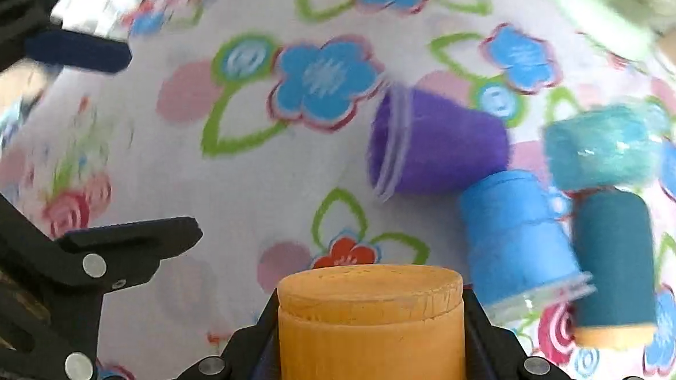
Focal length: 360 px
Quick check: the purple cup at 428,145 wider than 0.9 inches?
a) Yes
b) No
a)

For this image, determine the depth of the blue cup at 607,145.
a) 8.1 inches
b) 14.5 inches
a)

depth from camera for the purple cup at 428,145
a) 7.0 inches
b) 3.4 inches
a)

